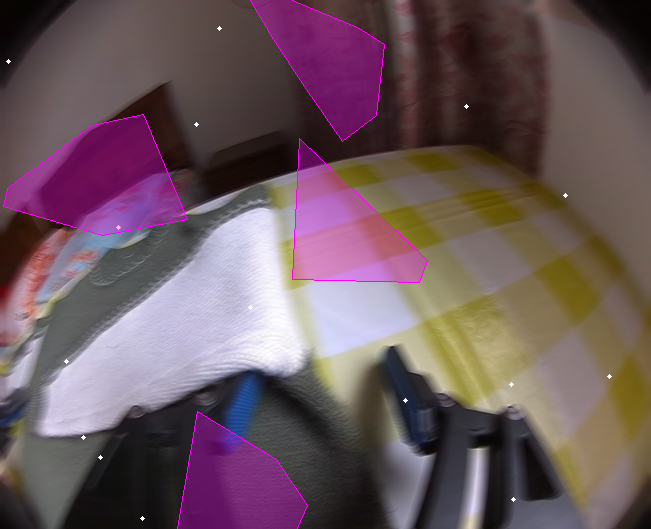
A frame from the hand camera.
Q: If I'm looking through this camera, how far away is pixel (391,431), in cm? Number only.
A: 9.9
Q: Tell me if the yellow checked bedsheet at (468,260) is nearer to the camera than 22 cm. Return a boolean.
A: true
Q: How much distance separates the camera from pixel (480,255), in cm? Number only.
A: 15.8
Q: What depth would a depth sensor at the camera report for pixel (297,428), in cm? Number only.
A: 10.1
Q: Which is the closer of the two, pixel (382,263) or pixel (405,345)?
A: pixel (405,345)
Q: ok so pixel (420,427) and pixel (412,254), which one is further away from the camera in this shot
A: pixel (412,254)
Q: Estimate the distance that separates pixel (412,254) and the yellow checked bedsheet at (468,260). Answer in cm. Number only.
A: 4.2
